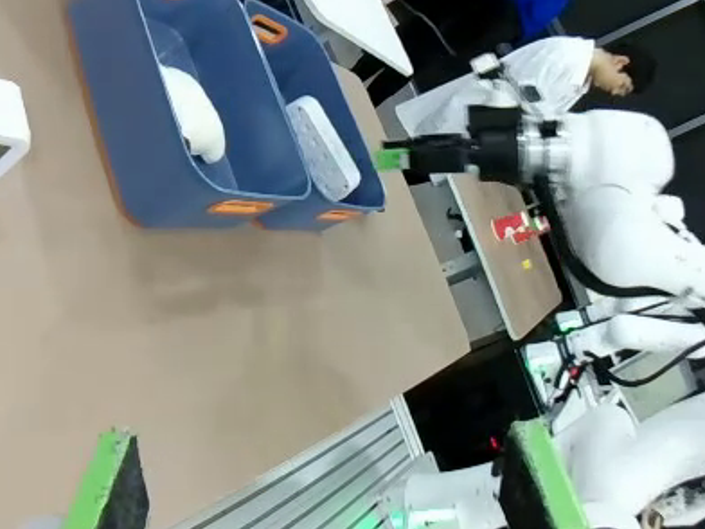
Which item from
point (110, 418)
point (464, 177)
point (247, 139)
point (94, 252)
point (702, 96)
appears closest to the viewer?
point (110, 418)

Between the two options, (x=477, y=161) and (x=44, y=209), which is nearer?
(x=44, y=209)

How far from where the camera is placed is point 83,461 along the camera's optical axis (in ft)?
1.353

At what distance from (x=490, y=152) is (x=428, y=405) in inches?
69.55

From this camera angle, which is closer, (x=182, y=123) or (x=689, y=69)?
(x=182, y=123)

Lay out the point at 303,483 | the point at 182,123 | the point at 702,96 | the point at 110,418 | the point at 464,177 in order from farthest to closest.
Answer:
the point at 702,96, the point at 464,177, the point at 303,483, the point at 182,123, the point at 110,418

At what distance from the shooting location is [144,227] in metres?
0.566

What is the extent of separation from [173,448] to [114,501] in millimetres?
405

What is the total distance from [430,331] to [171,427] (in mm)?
624

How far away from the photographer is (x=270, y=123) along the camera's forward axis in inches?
27.16

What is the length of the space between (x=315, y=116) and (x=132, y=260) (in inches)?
13.19

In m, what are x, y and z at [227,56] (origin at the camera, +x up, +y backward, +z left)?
(0.238, -0.711, 0.141)

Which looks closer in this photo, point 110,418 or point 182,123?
point 110,418

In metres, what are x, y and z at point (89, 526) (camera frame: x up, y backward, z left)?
(-0.047, -0.103, 0.046)

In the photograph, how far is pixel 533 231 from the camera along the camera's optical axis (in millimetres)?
2510

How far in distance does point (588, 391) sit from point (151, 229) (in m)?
2.270

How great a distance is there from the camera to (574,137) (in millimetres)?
692

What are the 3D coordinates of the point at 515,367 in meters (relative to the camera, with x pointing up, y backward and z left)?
(-0.341, -2.100, -0.541)

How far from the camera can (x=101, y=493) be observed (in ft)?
0.370

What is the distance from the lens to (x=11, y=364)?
0.394m

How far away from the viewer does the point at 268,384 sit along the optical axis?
2.087 feet

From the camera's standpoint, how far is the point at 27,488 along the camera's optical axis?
367 millimetres

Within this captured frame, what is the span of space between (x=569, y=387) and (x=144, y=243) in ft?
6.354
